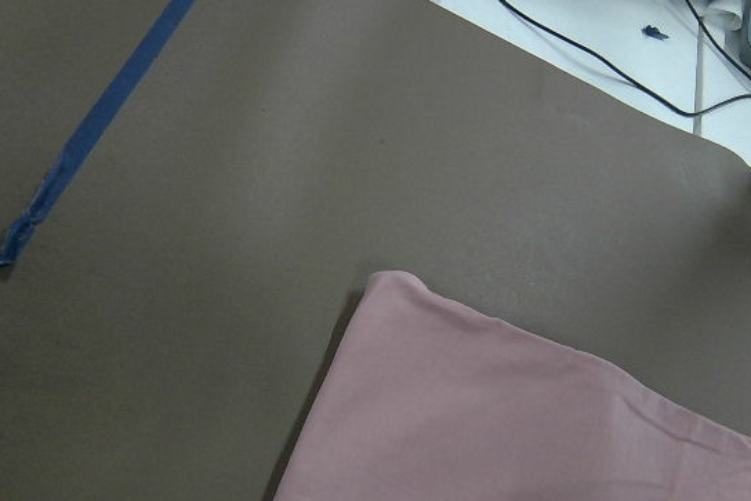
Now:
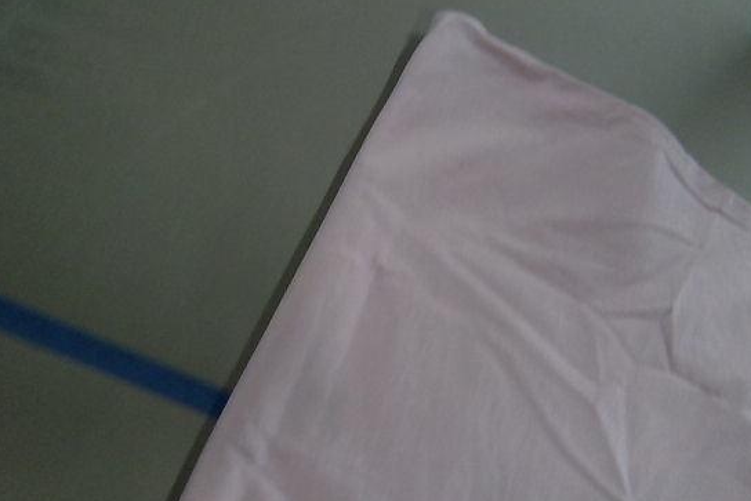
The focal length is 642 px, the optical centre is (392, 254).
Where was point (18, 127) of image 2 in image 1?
out of view
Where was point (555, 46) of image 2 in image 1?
[500, 284]
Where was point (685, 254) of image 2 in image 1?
out of view
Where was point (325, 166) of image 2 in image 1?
[255, 480]
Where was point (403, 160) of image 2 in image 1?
[340, 456]
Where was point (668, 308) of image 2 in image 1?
out of view
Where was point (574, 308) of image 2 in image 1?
out of view
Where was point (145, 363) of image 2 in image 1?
out of view
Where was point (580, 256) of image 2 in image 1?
out of view
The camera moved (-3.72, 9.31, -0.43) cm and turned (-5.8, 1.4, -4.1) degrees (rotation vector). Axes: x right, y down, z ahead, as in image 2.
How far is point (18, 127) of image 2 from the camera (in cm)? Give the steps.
Match in image 1: out of view, so can't triangulate
Estimated depth ≈ 21.7 cm
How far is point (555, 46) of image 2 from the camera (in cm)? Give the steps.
Match in image 1: (500, 284)
Lens distortion: small
Without the rotation = (500, 284) rotated by (5.8, -1.4, 4.1) degrees = (484, 226)
Disparity in y = 226 − 46 = 180 px
Pixels from centre = 226 − 254 = -28 px
Depth = (focal length × move down − pixels from centre × move ahead) ÷ disparity = (642 × 9.31 − (-28) × (-0.43)) ÷ 180 = (5977.02 − 12.04) ÷ 180 = 5964.98 ÷ 180 = 33.1 cm
